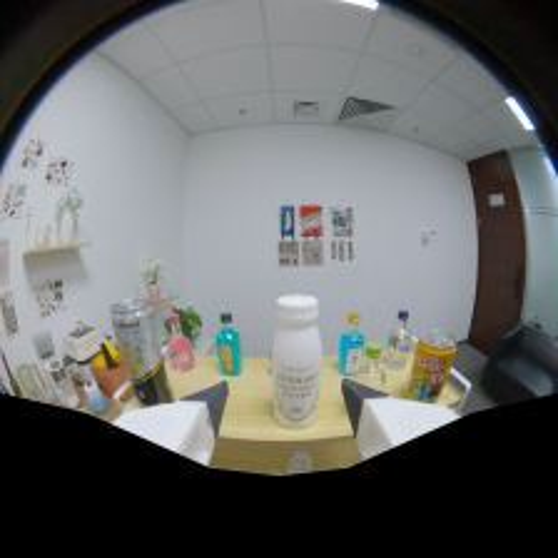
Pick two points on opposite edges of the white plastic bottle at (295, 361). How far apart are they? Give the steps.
Physical size: about 4.5 cm
Endpoints: (272, 361), (320, 361)
Size in the image = 320 - 272 = 48 px
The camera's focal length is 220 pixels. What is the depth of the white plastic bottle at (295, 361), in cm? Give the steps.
Distance from the camera = focal length * physical size / size in the image = 220 * 4.5 / 48 = 20.6 cm
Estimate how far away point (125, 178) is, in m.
1.020
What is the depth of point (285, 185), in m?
1.921
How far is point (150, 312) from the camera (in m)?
0.215
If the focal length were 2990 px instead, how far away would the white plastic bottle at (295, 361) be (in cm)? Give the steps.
Distance from the camera = focal length * physical size / size in the image = 2990 * 4.5 / 48 = 280.3 cm
